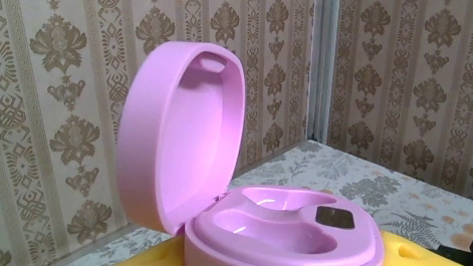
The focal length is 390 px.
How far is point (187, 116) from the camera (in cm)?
9.7
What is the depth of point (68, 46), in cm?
50.6
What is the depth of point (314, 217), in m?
0.084
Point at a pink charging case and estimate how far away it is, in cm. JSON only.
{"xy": [283, 262], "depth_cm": 6.1}
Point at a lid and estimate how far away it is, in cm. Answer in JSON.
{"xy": [183, 116], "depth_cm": 9.6}
